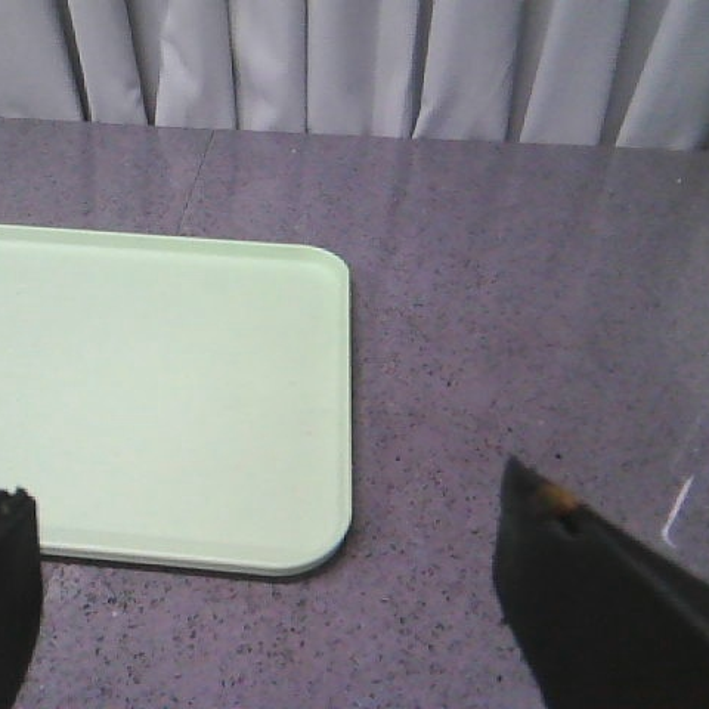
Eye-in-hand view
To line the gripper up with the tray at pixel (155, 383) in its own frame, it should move 57 mm to the left and 97 mm down.
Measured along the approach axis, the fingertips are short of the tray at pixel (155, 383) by 275 mm.
